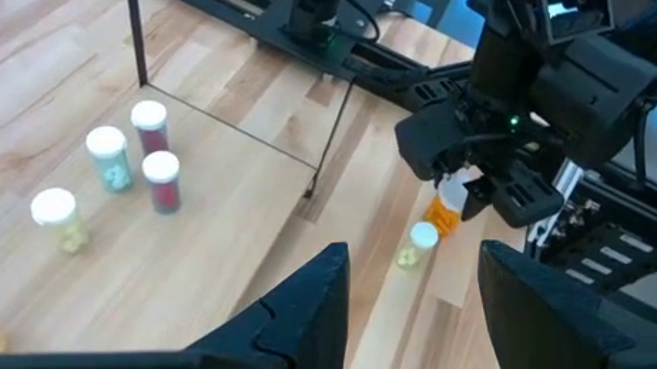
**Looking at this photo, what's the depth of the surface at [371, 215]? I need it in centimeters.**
51.0 cm

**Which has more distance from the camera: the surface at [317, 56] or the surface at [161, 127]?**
The surface at [317, 56]

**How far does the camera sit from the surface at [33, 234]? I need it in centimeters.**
38.7 cm

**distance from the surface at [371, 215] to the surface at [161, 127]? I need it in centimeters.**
23.2 cm

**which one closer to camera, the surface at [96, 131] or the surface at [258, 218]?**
The surface at [96, 131]

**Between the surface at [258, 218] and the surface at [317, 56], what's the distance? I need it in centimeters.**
25.4 cm

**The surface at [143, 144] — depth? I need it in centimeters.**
41.7 cm

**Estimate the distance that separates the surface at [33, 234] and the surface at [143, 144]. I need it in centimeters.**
10.8 cm

